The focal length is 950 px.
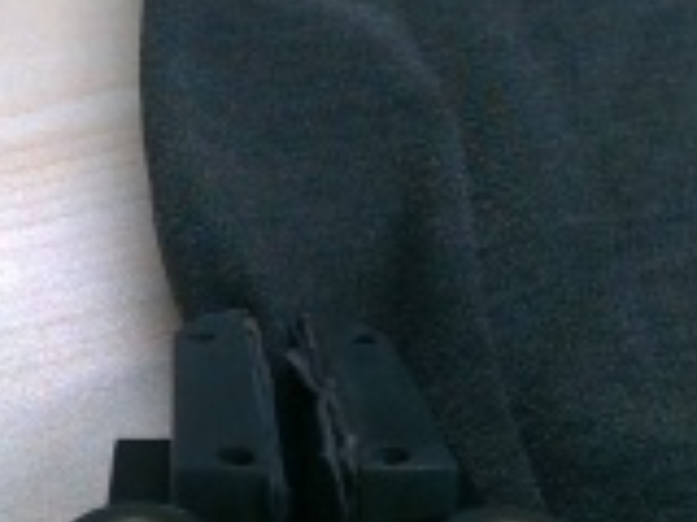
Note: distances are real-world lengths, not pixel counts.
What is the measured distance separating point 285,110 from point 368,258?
0.03 meters

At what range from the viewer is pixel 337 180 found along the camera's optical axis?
0.13 metres

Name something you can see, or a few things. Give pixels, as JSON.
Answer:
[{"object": "skirt", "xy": [690, 154]}]

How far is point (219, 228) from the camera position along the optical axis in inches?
4.42

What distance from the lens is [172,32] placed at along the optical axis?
0.461ft

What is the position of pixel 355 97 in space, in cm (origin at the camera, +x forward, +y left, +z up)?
(13.9, 0.0, 2.3)

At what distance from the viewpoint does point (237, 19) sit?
0.15m

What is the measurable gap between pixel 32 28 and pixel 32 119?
18mm

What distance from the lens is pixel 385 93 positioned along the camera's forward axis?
14.1 centimetres

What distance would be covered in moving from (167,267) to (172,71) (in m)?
0.04

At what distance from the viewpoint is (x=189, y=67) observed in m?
0.14

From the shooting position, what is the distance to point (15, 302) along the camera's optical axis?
0.12 metres

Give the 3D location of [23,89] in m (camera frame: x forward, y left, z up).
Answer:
(0.138, 0.048, 0.026)

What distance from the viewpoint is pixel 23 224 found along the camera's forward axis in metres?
0.12

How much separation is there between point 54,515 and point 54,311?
1.10 inches
